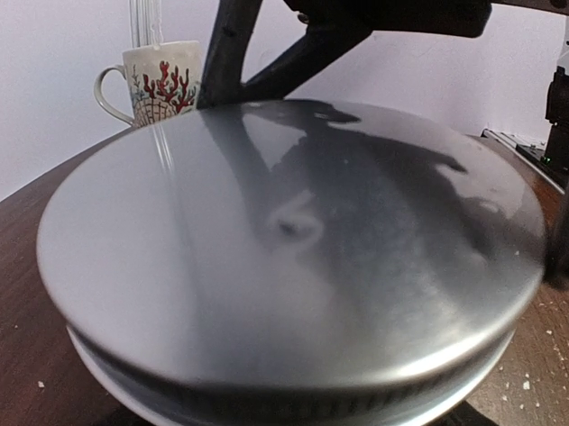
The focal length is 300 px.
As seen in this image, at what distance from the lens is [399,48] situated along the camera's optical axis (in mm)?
484

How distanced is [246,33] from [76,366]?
15.9cm

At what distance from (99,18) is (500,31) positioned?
75.8cm

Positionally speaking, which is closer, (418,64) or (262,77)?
(262,77)

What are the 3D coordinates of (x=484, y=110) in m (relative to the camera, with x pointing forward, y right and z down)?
(0.498, 0.402, -0.211)

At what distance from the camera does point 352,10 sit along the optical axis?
10.1 centimetres

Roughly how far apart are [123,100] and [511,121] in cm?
80.7

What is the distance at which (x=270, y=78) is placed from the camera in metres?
0.092

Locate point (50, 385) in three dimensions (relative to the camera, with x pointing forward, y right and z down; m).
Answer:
(0.099, -0.113, 0.081)

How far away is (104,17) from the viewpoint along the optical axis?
0.427 metres

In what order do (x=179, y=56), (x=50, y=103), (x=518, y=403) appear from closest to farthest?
(x=518, y=403) < (x=179, y=56) < (x=50, y=103)

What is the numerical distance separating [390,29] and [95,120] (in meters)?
0.545

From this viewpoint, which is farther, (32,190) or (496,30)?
(496,30)

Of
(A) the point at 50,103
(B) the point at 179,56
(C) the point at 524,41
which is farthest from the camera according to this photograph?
(C) the point at 524,41

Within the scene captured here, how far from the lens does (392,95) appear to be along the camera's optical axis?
0.527m

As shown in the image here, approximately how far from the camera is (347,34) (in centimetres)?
10.4

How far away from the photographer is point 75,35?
14.73 inches

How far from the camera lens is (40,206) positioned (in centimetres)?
25.9

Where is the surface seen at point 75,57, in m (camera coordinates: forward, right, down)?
(0.389, -0.358, -0.268)

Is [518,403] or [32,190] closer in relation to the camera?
[518,403]

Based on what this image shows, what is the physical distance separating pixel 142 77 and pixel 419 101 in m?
0.483

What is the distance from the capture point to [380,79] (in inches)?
20.47

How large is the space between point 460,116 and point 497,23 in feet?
0.695
